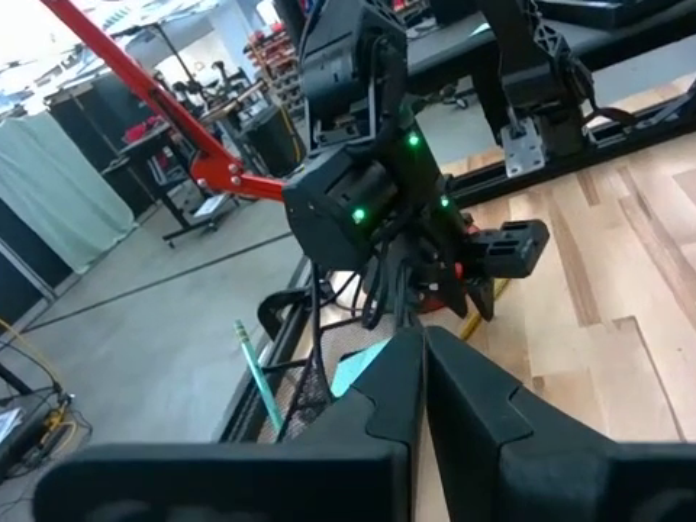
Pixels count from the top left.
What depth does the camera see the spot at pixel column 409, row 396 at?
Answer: In camera coordinates, the spot at pixel column 409, row 396 has a depth of 0.07 m.
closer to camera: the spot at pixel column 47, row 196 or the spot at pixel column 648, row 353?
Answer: In the comparison between the spot at pixel column 47, row 196 and the spot at pixel column 648, row 353, the closer to the camera is the spot at pixel column 648, row 353.
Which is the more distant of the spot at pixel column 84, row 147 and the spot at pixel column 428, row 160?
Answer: Of the spot at pixel column 84, row 147 and the spot at pixel column 428, row 160, the one farther from the camera is the spot at pixel column 84, row 147.
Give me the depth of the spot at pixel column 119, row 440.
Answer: The spot at pixel column 119, row 440 sits 2.26 m from the camera.
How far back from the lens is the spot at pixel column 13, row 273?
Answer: The depth at the spot at pixel column 13, row 273 is 4.69 m.
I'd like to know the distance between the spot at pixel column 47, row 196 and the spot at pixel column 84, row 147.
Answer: A string stretched from the spot at pixel column 47, row 196 to the spot at pixel column 84, row 147 would measure 0.63 m.
